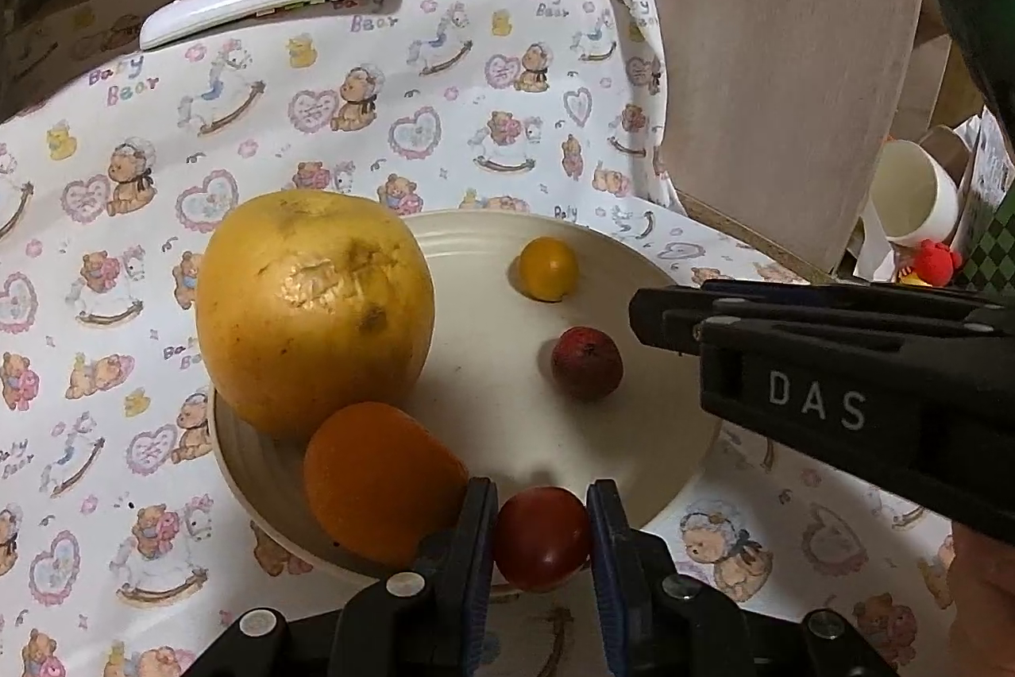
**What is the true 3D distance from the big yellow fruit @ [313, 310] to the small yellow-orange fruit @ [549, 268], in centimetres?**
It comes to 11.9 centimetres.

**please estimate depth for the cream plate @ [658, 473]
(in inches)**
Roughly 6.0 inches from the viewpoint.

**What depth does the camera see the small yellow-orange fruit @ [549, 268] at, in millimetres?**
Roughly 216 millimetres from the viewpoint.

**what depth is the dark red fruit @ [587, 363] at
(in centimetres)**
Roughly 17.4 centimetres.

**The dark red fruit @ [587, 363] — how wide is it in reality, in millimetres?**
Around 27 millimetres across.

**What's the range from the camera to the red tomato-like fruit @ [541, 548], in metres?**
Looks like 0.102 metres.

